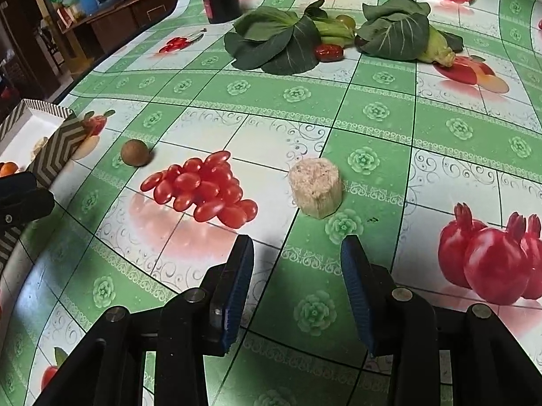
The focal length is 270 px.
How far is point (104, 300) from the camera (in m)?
0.13
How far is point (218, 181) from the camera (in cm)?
17.5
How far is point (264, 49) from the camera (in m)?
0.25
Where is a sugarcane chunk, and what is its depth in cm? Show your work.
Pixel: (315, 187)
Edges: (308, 157), (326, 217)
Span in the image = √((326 − 308)² + (217 − 157)²) = 63 px
True span ≈ 3.5 cm
Depth = focal length × true span / span in the image = 270 × 3.5 / 63 = 15.0 cm
